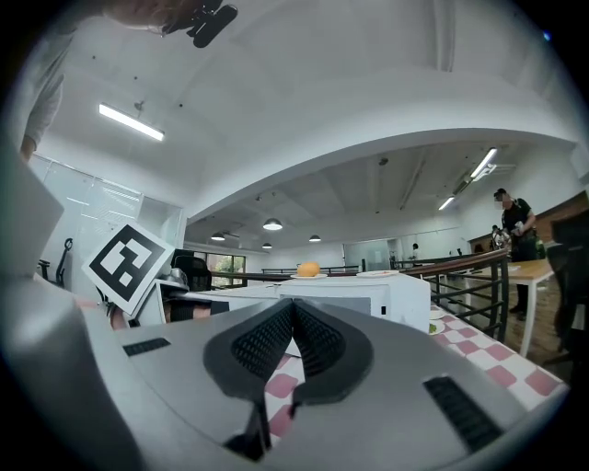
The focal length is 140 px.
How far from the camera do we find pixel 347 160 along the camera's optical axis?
136.8cm

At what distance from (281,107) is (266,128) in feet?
1.658

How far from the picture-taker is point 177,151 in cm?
241.0

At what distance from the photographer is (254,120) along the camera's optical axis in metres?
2.227

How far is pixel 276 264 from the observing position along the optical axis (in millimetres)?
5344

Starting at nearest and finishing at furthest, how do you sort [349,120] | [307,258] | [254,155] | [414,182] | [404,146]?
1. [404,146]
2. [349,120]
3. [254,155]
4. [414,182]
5. [307,258]

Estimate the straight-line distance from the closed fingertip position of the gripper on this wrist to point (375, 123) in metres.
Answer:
1.777

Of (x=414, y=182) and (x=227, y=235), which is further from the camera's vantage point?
(x=227, y=235)

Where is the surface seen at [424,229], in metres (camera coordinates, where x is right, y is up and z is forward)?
(4.634, 0.153, 3.939)

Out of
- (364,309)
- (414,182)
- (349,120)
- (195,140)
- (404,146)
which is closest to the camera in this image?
(364,309)

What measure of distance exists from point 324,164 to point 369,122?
0.685 meters

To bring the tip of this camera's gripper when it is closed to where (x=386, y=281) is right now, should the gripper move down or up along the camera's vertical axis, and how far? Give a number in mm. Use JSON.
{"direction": "down", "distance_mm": 72}

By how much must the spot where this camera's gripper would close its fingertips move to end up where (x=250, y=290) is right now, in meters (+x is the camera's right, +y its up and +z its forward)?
(-0.115, -0.100, 0.244)

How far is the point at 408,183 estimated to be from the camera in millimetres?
3478

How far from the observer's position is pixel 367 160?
2912 mm

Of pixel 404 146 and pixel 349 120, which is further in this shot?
pixel 349 120

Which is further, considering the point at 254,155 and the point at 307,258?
the point at 307,258

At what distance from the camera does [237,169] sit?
2.122 m

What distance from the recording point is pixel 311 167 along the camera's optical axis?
1511 mm

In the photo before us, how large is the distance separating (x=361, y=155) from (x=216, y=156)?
310.7cm

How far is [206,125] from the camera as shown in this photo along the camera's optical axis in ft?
6.954

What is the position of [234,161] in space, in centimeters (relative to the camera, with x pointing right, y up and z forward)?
(-114.1, 134.0, 227.6)

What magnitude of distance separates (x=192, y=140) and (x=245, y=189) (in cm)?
216.8

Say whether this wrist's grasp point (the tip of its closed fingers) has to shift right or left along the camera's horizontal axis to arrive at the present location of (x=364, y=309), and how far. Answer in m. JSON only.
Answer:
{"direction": "right", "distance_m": 0.189}

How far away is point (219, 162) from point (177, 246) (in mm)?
2048

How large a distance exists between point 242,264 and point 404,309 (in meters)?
6.150

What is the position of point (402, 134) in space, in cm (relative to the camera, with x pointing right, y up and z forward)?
(101.1, 94.0, 95.3)
